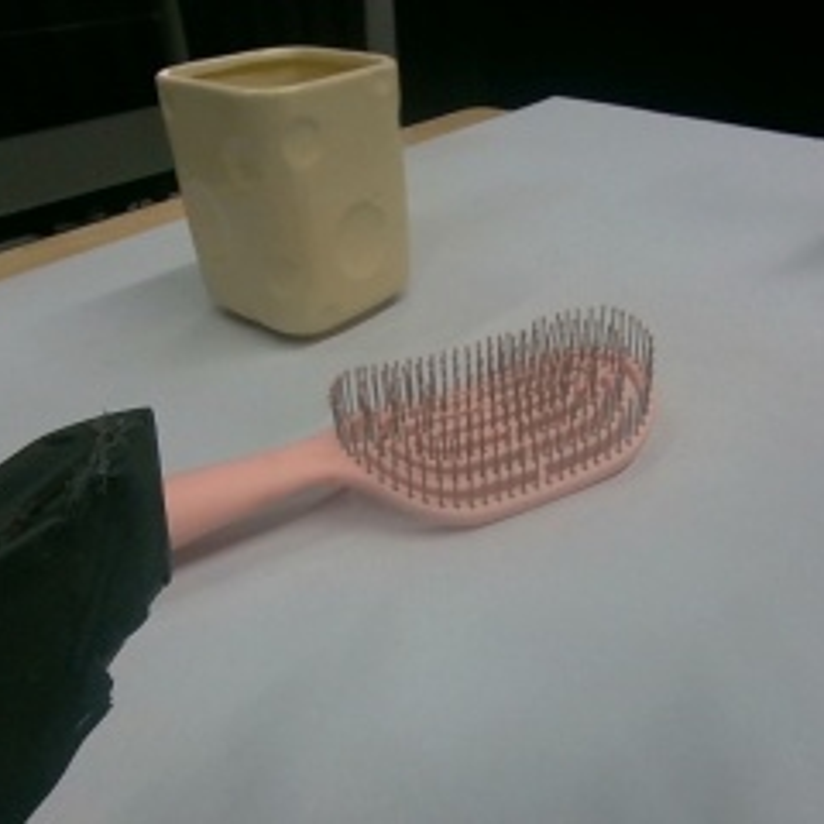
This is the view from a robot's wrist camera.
**Suppose the picture is drawn on a screen starting at its top row. Which shows up first, the cup or the hairbrush?**
The cup.

**Would pulling the cup to the left bring it closer to the centre of the photo?**
No.

**Someone named the side of the hairbrush that the cup is on and got it right. Which side did they name, right or left?**
Left.

